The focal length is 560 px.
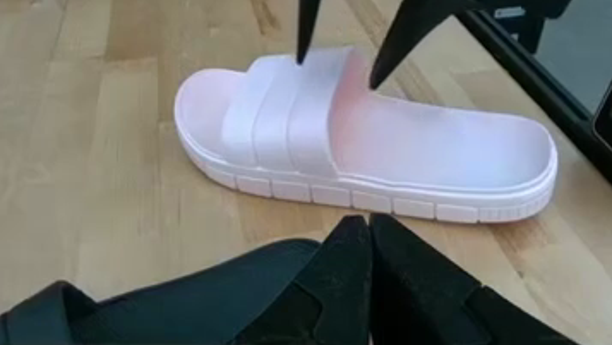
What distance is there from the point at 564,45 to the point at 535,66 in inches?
78.13

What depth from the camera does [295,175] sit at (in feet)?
1.099

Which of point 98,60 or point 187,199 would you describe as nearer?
point 187,199

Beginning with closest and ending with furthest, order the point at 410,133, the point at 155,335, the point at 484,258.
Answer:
the point at 155,335 < the point at 484,258 < the point at 410,133

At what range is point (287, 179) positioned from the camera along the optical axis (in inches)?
13.30

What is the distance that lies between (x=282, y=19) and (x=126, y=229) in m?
0.289

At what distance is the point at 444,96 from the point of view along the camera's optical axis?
0.434m

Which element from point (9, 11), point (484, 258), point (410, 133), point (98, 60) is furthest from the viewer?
point (9, 11)

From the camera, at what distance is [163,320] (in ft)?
0.849

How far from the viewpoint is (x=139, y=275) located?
31.1 cm

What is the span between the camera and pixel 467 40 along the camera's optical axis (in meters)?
0.501

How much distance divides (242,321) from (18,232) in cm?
17.1

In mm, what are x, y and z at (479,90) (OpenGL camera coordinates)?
(138, 66, -439)

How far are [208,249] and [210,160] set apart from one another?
0.201ft

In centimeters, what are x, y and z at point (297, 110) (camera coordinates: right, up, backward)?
(-0.5, 3.7, -32.7)

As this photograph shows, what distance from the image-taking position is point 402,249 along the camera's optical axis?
8.8cm

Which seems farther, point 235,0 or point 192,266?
point 235,0

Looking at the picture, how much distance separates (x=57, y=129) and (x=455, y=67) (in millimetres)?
322

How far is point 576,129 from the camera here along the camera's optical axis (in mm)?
385

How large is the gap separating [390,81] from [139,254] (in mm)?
242

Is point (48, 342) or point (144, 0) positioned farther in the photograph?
point (144, 0)

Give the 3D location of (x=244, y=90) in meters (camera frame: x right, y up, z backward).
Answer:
(-0.039, 0.052, -0.351)

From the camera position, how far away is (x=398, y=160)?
13.29 inches
